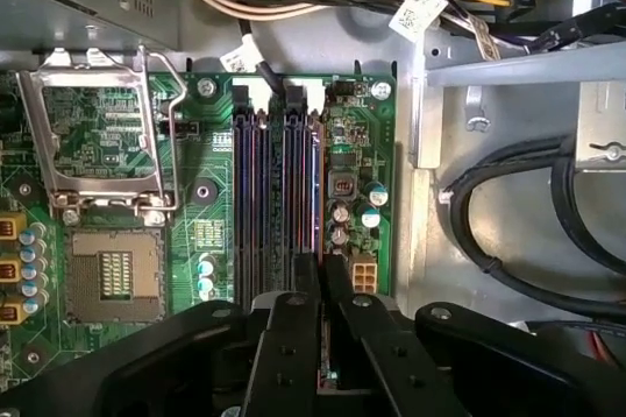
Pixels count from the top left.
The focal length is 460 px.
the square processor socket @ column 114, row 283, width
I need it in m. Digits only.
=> 0.040
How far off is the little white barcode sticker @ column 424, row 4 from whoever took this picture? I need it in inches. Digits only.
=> 6.5
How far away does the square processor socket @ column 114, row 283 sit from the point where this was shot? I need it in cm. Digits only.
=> 19.8
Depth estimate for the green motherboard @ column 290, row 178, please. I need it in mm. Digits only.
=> 189
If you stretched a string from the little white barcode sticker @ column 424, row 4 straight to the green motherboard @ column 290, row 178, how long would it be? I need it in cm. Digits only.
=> 8.4
